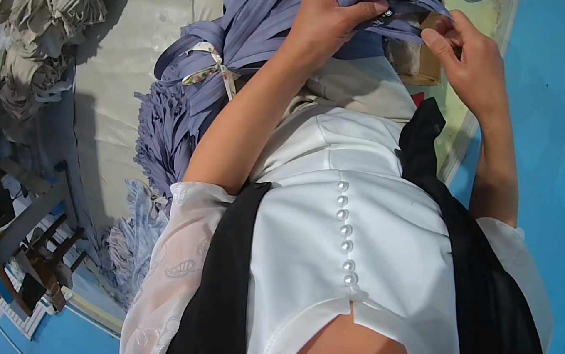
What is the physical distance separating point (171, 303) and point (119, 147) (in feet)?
3.426

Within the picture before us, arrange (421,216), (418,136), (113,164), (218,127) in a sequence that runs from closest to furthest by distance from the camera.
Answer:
(421,216) → (218,127) → (418,136) → (113,164)

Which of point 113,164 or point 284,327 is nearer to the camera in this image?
point 284,327

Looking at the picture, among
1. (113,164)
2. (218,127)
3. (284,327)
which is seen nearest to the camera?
(284,327)

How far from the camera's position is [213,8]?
0.315m

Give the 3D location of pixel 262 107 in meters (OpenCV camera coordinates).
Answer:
(-0.022, -0.076, 0.277)

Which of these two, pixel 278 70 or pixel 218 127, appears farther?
pixel 218 127

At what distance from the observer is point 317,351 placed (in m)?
0.139

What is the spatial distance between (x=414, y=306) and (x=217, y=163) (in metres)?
0.249

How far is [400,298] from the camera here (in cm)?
15.5

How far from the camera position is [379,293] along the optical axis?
0.531ft

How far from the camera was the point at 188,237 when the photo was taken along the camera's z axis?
257 millimetres

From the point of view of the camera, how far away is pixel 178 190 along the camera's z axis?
0.298 meters

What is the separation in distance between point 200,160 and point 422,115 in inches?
13.30

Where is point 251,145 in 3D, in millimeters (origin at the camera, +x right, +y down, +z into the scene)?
(-37, -38, 305)

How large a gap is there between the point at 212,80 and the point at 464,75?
31.1cm

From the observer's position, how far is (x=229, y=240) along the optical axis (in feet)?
0.716

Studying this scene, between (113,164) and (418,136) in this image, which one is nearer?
(418,136)

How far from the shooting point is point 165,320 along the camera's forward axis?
0.177 m

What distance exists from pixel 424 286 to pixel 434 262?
0.020m

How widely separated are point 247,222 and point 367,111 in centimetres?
24.5

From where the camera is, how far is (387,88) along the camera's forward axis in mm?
348

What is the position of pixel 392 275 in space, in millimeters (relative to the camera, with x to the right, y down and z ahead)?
(81, 72, 166)
